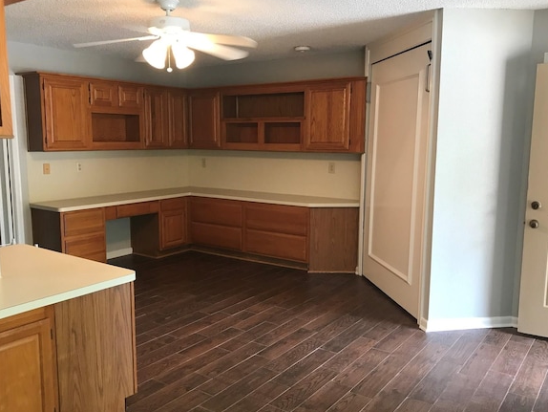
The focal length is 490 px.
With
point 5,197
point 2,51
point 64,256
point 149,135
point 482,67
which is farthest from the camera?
point 149,135

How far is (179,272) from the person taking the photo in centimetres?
541

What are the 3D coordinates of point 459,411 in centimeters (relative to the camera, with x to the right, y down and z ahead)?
(104, 115, 273)

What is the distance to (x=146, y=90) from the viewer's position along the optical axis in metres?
5.82

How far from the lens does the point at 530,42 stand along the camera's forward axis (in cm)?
366

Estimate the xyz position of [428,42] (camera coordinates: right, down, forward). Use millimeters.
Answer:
(1189, -1258, 3778)

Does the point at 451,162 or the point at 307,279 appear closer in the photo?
the point at 451,162

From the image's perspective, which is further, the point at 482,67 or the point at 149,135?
the point at 149,135

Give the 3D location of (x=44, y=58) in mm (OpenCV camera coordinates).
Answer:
(-2410, -1542, 5125)

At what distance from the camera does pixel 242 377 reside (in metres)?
3.09

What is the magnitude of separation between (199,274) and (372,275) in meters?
1.87

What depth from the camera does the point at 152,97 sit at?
19.4ft

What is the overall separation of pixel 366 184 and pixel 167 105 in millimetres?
2704

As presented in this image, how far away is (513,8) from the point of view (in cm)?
356

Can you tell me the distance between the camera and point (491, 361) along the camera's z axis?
334cm

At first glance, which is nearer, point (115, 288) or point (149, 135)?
point (115, 288)

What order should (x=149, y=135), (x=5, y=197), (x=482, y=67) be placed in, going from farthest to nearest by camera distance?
(x=149, y=135)
(x=5, y=197)
(x=482, y=67)

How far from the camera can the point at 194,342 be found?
142 inches

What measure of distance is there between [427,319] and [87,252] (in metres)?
3.42

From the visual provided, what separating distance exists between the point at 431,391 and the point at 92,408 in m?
1.94

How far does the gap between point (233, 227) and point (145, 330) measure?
90.2 inches

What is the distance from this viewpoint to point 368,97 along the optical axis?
508 centimetres

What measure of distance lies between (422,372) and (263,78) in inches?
159
